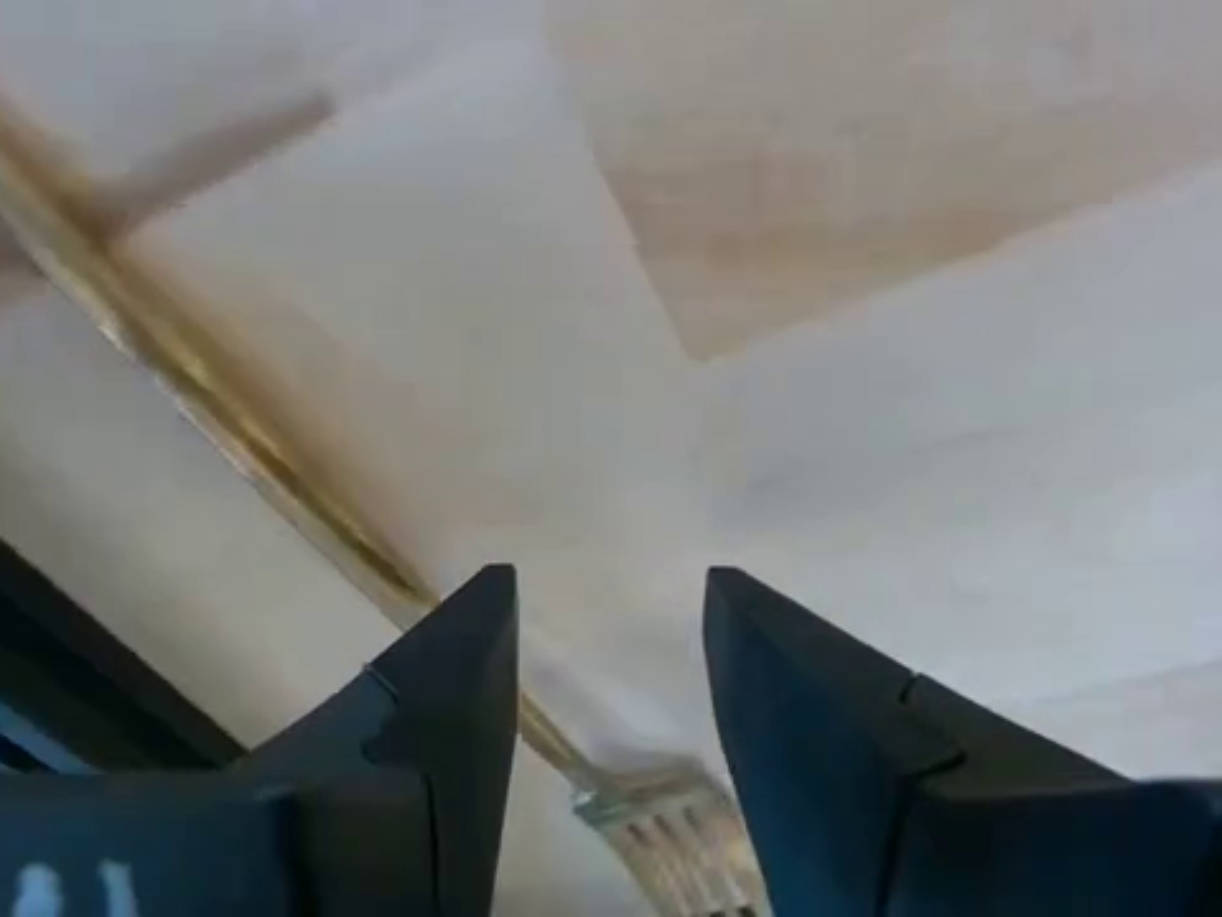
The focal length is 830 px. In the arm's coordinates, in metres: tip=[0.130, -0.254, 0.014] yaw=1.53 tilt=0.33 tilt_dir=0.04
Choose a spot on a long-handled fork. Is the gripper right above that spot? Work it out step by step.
Long-handled fork: at (663, 813)
Where the gripper would land: (610, 502)
Error right in the picture ~ 0.016 m
Error up in the picture ~ -0.092 m
Picture right, in the arm's axes = (cos(yaw), sin(yaw)) = (cos(1.53), sin(1.53)) = (0.041, 0.999)
Picture up, in the arm's axes = (-sin(yaw), cos(yaw)) = (-0.999, 0.041)
Move = error right * picture right + error up * picture up = 0.016 * (0.041, 0.999) + (-0.092) * (-0.999, 0.041) = (0.093, 0.012) m
Target = tip + move = (0.130, -0.254) + (0.093, 0.012) = (0.223, -0.242) m
Length of the move = sqrt(0.093**2 + 0.012**2) = 0.094 m
Lined up (within 0.02 m)? 0.094 >= 0.02, so no
